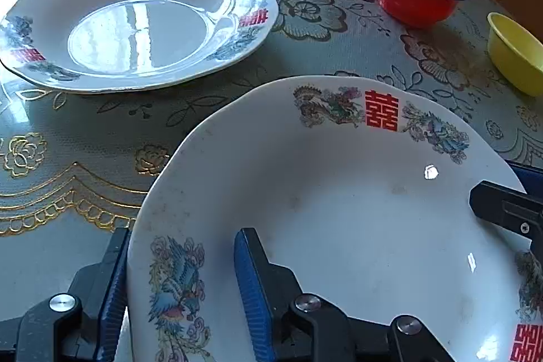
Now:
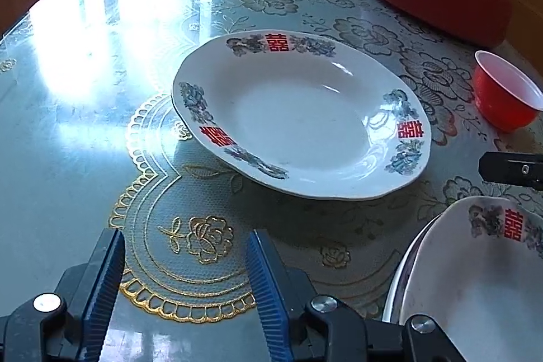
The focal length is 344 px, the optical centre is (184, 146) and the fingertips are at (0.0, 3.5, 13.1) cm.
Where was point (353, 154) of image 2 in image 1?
[186, 51]
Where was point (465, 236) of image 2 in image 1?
[293, 126]
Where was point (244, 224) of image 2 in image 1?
[61, 137]
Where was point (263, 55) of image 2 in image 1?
out of view
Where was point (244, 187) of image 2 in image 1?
[66, 103]
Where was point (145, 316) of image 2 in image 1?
out of view
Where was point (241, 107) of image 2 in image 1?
[79, 29]
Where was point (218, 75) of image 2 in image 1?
[55, 4]
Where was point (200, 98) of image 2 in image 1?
[26, 26]
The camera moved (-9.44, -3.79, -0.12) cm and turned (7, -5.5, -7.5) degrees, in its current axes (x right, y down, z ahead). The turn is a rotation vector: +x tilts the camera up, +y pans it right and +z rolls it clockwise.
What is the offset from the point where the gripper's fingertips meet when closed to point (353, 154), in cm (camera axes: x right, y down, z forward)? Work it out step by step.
Match in image 1: (186, 51)
Lens distortion: too large to triangulate
Depth ≈ 23.2 cm
Right of the camera ≈ 12.5 cm
Down from the camera ≈ 0.6 cm
From the fingertips = (right, down, depth) − fingertips = (12.5, 0.6, 23.2) − (0.0, 3.5, 13.1) = (12.5, -2.9, 10.1) cm
Would closing now pinch that exact spot? no
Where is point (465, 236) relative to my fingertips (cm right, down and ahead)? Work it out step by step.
Match in image 1: (293, 126)
Lens distortion: too large to triangulate
Depth ≈ 14.2 cm
Right of the camera ≈ 16.1 cm
Down from the camera ≈ 5.2 cm
From the fingertips = (right, down, depth) − fingertips = (16.1, 5.2, 14.2) − (0.0, 3.5, 13.1) = (16.1, 1.7, 1.1) cm
Would closing now pinch that exact spot? no
